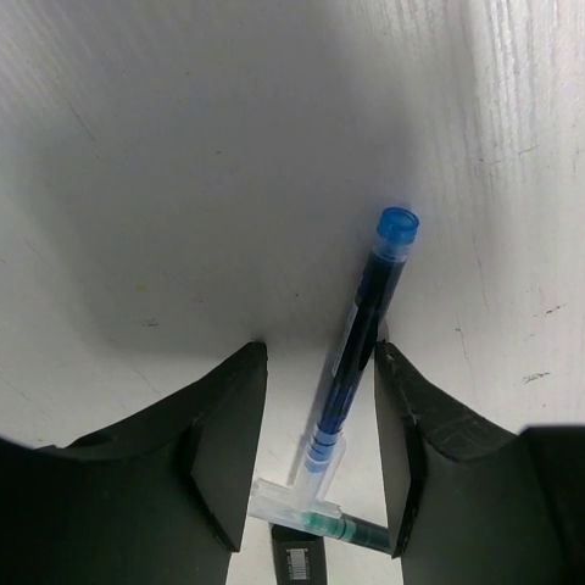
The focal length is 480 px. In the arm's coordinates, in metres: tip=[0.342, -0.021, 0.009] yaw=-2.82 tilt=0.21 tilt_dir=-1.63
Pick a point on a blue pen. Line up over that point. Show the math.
Blue pen: pixel (397, 228)
Where the gripper would land: (318, 350)
Offset right in the picture ≈ 0.020 m
Offset up in the picture ≈ 0.047 m
Picture right, in the arm's axes = (cos(yaw), sin(yaw)) = (cos(-2.82), sin(-2.82)) = (-0.949, -0.316)
Picture up, in the arm's axes = (-sin(yaw), cos(yaw)) = (0.316, -0.949)
Move = offset right × picture right + offset up × picture up = 0.020 × (-0.949, -0.316) + 0.047 × (0.316, -0.949) = (-0.004, -0.051) m
Target = tip + move = (0.342, -0.021) + (-0.004, -0.051) = (0.338, -0.072) m
Length of the move = √((-0.004)² + (-0.051)²) = 0.051 m
Lined up already (within 0.02 m)? 0.051 ≥ 0.02, so no
